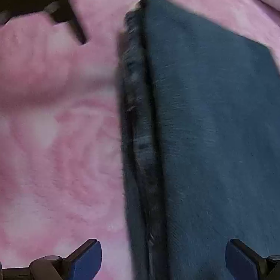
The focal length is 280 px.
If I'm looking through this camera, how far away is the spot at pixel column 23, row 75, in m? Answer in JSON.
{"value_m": 0.209}
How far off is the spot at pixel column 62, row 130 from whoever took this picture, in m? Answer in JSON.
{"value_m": 0.205}
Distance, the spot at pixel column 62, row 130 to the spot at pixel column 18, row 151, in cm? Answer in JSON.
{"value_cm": 3.8}
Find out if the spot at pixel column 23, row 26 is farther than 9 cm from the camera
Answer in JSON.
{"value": true}
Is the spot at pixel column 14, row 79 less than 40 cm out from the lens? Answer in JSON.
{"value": true}
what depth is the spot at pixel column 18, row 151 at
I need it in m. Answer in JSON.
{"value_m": 0.180}
